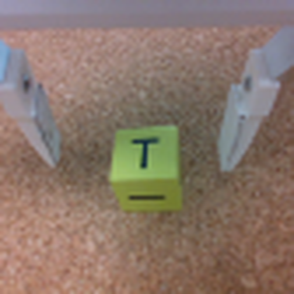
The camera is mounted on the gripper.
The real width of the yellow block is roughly 0.034 m.
